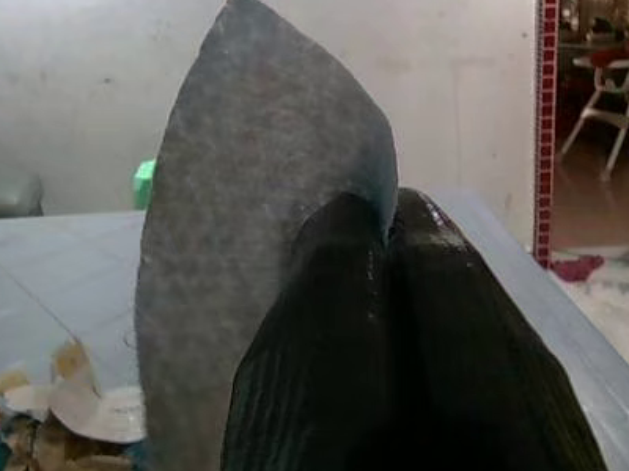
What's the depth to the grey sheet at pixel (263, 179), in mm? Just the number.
102
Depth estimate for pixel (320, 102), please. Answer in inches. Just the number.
4.0
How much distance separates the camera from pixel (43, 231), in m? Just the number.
0.899
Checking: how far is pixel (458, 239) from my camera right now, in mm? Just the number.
79
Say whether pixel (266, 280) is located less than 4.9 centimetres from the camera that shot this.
No
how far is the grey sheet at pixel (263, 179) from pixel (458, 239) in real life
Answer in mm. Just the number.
36
